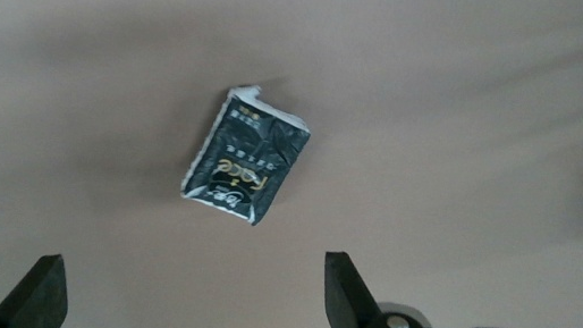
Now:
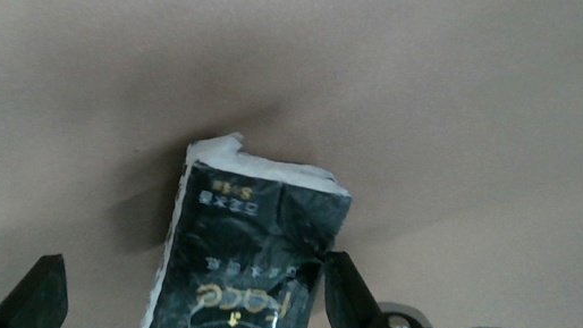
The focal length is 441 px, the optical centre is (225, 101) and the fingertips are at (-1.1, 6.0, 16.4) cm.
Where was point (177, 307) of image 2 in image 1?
[207, 168]
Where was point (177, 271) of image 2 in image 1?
[211, 149]
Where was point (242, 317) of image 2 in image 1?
[239, 182]
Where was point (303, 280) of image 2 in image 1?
[275, 173]
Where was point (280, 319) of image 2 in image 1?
[258, 190]
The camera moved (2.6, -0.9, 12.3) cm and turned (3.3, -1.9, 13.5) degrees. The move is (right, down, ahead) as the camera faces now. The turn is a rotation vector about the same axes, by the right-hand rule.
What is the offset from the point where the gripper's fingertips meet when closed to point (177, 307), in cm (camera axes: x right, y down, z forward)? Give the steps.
Match in image 1: (207, 168)
Lens distortion: small
Without the rotation = (207, 168) rotated by (-3.3, 1.9, -13.5) degrees = (241, 195)
Shift in y = 195 - 307 = -112 px
Pixels from centre = 195 - 101 = 94 px
Depth = (focal length * move down - pixels from centre * move ahead) / shift = (441 * (-0.9) - 94 * 12.3) / (-112) = (-396.9 - 1156.2) / (-112) = -1553.1 / (-112) = 13.9 cm
Right of the camera = (x - centre x) * depth / focal length = (177 - 225) * 13.9 / 441 = -1.5 cm
Down from the camera = (y - centre y) * depth / focal length = (307 - 101) * 13.9 / 441 = 6.5 cm
Offset = (right, down, depth) - fingertips = (-1.5, 6.5, 13.9) - (-1.1, 6.0, 16.4) = (-0.4, 0.5, -2.5) cm
Would closing now pinch that exact spot? maybe
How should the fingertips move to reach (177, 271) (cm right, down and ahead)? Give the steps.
Match in image 1: (211, 149)
Lens distortion: small
Without the rotation = (211, 149) rotated by (-3.3, 1.9, -13.5) degrees = (240, 175)
Shift in y = 175 - 271 = -96 px
Pixels from centre = 175 - 101 = 74 px
Depth = (focal length * move down - pixels from centre * move ahead) / shift = (441 * (-0.9) - 74 * 12.3) / (-96) = (-396.9 - 910.2) / (-96) = -1307.1 / (-96) = 13.6 cm
Right of the camera = (x - centre x) * depth / focal length = (177 - 225) * 13.6 / 441 = -1.5 cm
Down from the camera = (y - centre y) * depth / focal length = (271 - 101) * 13.6 / 441 = 5.2 cm
Offset = (right, down, depth) - fingertips = (-1.5, 5.2, 13.6) - (-1.1, 6.0, 16.4) = (-0.4, -0.8, -2.8) cm
Would closing now pinch that exact spot? maybe
